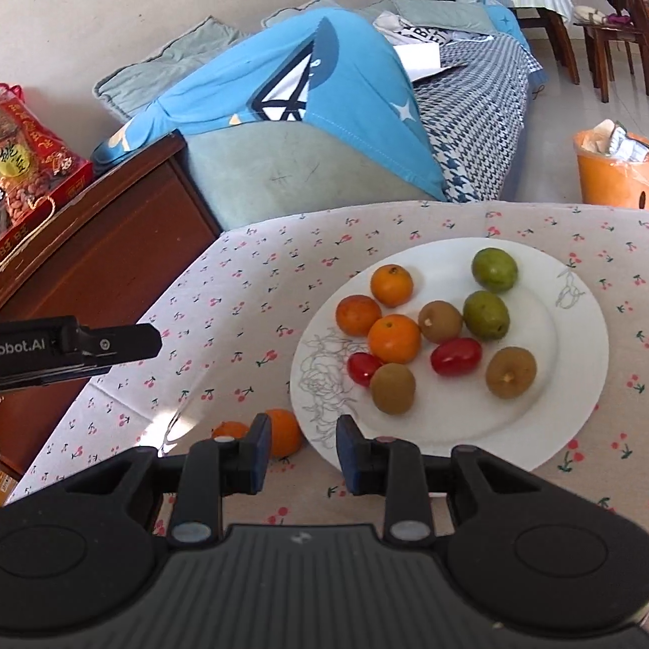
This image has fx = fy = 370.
Q: Hey, how wide's the red tomato near column 456, row 357? Give it in cm. Tell me briefly.
A: Roughly 2.1 cm.
Q: The red snack bag near column 12, row 181 to the white plate near column 555, row 314, how far? Give it in cm. Tell me briefly.
A: Approximately 68.9 cm.
Q: For this image, determine the depth of the white plate near column 555, row 314. Give it in cm. Tell me briefly.
A: Approximately 18.9 cm.
